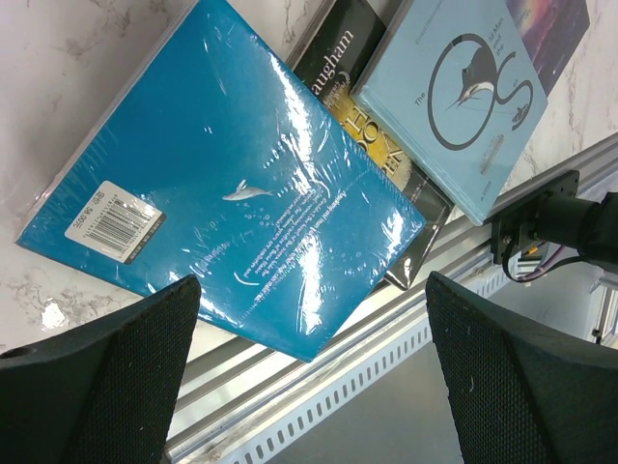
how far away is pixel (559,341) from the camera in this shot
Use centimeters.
8.1 cm
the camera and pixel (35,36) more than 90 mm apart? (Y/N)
Y
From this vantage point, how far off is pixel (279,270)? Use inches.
9.9 in
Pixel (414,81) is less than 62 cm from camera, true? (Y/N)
Y
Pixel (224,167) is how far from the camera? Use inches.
8.0 in
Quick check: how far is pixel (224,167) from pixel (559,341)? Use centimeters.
17.0 cm
